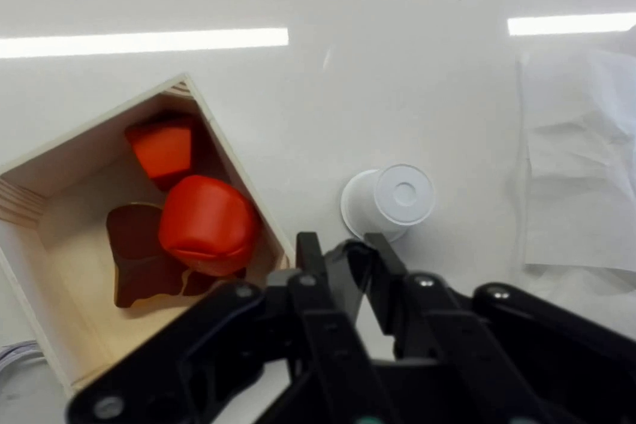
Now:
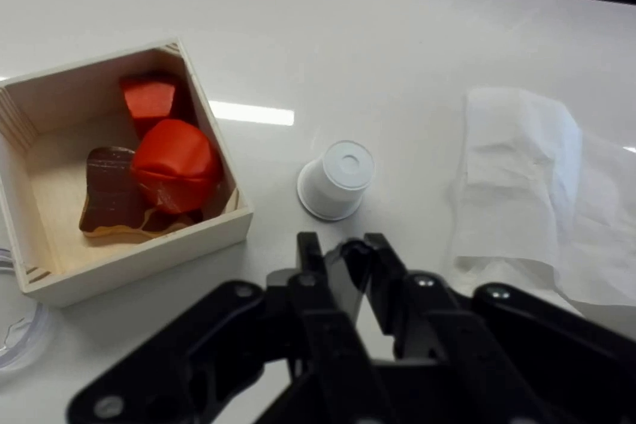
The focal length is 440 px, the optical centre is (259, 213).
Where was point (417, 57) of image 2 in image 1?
[458, 22]
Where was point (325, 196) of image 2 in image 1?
[375, 226]
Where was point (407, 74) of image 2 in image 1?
[448, 46]
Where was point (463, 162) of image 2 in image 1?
[524, 148]
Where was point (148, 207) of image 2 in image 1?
[185, 269]
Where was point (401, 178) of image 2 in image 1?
[455, 179]
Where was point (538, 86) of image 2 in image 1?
[604, 35]
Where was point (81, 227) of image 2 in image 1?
[117, 303]
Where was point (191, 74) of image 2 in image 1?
[208, 118]
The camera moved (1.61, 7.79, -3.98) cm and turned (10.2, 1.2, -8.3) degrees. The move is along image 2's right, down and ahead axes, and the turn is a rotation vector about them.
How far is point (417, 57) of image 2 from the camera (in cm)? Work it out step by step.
In image 1: (458, 22)
Lens distortion: small
Without the rotation = (458, 22) rotated by (-10.2, -1.2, 8.3) degrees = (455, 138)
Disparity in y = 138 - 57 = 81 px
Pixels from centre = 138 - 213 = -75 px
Depth = (focal length * move down - pixels from centre * move ahead) / disparity = (440 * 7.79 - (-75) * (-3.98)) / 81 = (3427.6 - 298.5) / 81 = 3129.1 / 81 = 38.6 cm
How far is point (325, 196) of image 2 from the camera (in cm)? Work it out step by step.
In image 1: (375, 226)
Lens distortion: small
Without the rotation = (375, 226) rotated by (-10.2, -1.2, 8.3) degrees = (359, 322)
Disparity in y = 322 - 196 = 126 px
Pixels from centre = 322 - 213 = 109 px
Depth = (focal length * move down - pixels from centre * move ahead) / disparity = (440 * 7.79 - 109 * (-3.98)) / 126 = (3427.6 - (-433.82)) / 126 = 3861.42 / 126 = 30.6 cm
